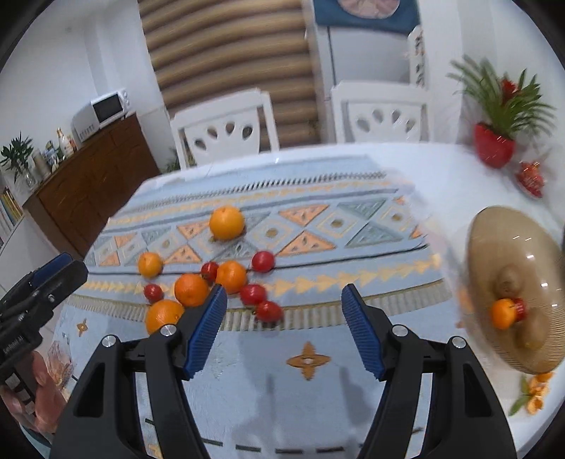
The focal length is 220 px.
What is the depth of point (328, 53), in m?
0.77
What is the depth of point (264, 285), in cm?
28.0
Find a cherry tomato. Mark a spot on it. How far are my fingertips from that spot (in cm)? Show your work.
Where the fingertips would meet: pixel (284, 293), depth ≈ 12.9 cm
Cherry tomato: pixel (263, 260), depth ≈ 28.1 cm
Ahead = object depth - fingertip depth = 28.1 - 12.9 = 15.2 cm
Right of the fingertips ≈ -2.6 cm
Down from the fingertips ≈ -0.1 cm
Straight-line distance = √(ahead² + right² + down²) = √(15.2² + (-2.6)² + (-0.1)²) = 15.4 cm
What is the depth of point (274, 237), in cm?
33.3
